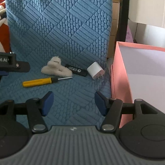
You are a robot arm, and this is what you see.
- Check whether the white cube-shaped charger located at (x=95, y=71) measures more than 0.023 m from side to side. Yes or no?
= Yes.
